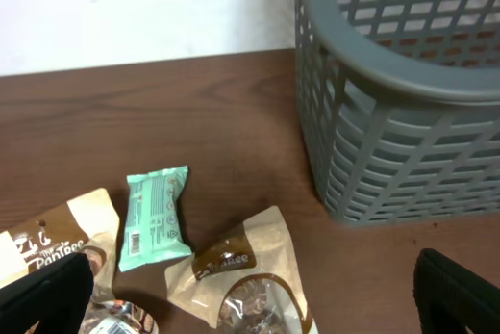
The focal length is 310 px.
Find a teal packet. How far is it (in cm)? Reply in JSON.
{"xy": [154, 244], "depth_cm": 36.2}
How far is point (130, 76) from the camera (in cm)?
58.1
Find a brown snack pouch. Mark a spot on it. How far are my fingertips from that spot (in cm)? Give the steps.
Where the fingertips would meet: at (235, 272), depth ≈ 9.5 cm
Brown snack pouch: at (233, 284), depth ≈ 31.7 cm
Ahead = object depth - fingertip depth = 31.7 - 9.5 = 22.2 cm
Right of the fingertips ≈ -0.5 cm
Down from the fingertips ≈ 9.1 cm
Straight-line distance = sqrt(ahead^2 + right^2 + down^2) = sqrt(22.2^2 + (-0.5)^2 + 9.1^2) = 24.0 cm
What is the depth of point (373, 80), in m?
0.15
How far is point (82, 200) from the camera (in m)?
0.36
